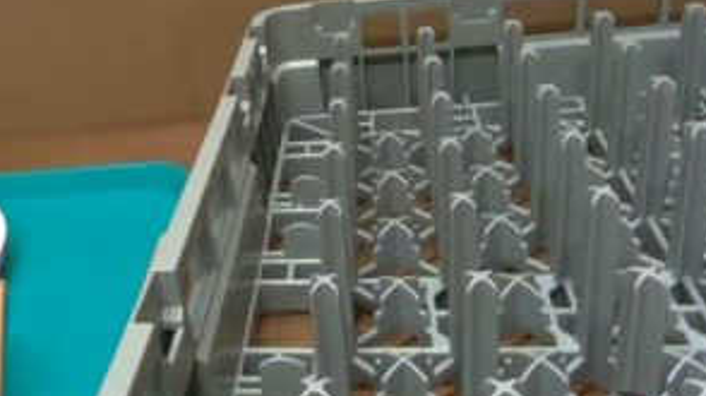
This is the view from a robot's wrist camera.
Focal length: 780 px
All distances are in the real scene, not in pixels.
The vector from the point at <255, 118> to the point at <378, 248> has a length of eleven centimetres.
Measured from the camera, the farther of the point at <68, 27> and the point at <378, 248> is the point at <68, 27>.
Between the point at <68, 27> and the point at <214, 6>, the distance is twelve centimetres.
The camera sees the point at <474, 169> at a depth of forty-seven centimetres.
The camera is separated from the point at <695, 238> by thirty-nine centimetres.
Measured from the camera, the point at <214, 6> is fifty-nine centimetres away.
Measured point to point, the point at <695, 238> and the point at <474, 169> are twelve centimetres apart.
